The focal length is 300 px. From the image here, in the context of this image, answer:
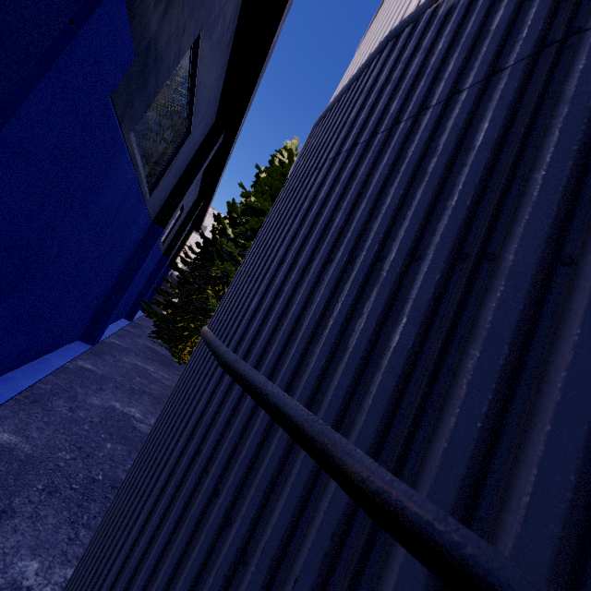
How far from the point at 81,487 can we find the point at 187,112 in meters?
8.97

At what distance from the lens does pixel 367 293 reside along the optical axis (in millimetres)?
1278

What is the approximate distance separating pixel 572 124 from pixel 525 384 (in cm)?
86

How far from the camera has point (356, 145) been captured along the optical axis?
210cm

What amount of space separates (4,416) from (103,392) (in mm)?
2717

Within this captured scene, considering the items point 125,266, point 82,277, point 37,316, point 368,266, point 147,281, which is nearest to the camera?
point 368,266

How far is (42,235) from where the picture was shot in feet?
14.6

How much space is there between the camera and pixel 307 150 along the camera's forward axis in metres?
3.64

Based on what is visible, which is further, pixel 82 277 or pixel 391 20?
pixel 82 277

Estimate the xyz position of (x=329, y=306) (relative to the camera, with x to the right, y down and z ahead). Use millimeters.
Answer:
(164, 52, 1441)

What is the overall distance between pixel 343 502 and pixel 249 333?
1.21 m

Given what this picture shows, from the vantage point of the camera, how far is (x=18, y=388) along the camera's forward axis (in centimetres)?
580

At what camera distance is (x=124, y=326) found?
57.1 ft

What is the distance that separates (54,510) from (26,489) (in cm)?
48

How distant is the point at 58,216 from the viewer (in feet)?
15.1

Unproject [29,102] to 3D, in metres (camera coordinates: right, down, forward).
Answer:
(-1.97, -1.42, 2.19)

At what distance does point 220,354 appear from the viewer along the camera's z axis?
81.6 inches

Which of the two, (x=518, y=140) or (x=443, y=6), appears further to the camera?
(x=443, y=6)

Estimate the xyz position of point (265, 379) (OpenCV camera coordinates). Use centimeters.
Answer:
(-16, 44, 155)

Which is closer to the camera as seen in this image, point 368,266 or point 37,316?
point 368,266

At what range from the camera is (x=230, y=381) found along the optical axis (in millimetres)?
1851

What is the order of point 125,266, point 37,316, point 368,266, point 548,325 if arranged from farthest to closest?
point 125,266 → point 37,316 → point 368,266 → point 548,325

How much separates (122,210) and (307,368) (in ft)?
25.6
